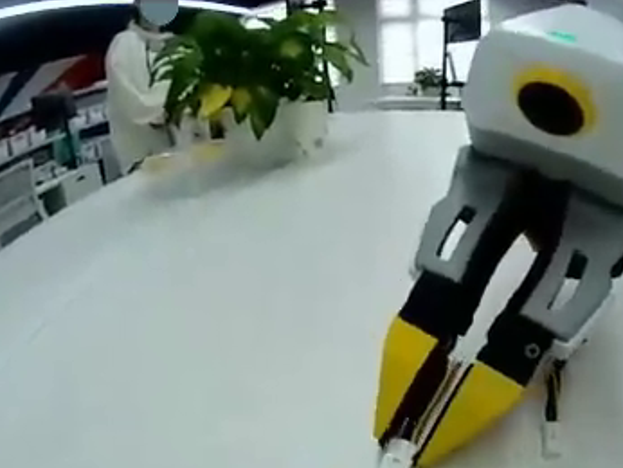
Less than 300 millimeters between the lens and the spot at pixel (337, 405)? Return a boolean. true
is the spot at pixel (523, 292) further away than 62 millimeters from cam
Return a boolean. true
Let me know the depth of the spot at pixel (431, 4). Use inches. 190.5
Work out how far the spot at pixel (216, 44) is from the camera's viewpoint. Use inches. 22.3
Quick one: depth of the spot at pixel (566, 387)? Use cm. 14.5
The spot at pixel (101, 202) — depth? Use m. 0.811
